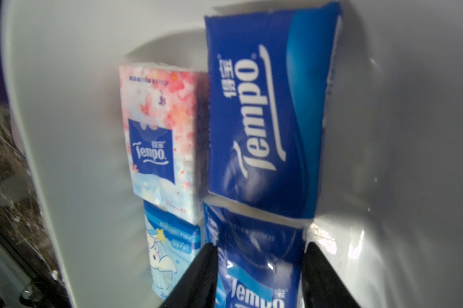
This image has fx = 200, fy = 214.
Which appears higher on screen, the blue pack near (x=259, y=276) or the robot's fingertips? the robot's fingertips
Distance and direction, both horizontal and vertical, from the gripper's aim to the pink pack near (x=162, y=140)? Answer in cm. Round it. 5 to the left; 4 up
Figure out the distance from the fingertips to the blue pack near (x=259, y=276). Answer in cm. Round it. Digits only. 1
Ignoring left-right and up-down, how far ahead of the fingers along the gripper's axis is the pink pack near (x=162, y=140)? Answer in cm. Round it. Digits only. 2
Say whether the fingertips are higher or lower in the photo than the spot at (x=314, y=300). higher
